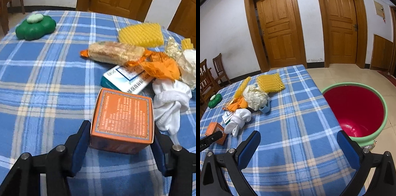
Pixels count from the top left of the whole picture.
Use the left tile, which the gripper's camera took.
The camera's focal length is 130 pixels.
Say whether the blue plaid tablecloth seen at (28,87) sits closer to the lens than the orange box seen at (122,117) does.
No

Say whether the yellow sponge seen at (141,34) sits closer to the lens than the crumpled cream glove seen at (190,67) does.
No

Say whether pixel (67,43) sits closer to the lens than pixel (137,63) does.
No

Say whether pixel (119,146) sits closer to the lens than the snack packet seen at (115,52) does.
Yes

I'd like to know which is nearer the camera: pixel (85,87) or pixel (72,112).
Pixel (72,112)

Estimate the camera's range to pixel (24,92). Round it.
About 6in

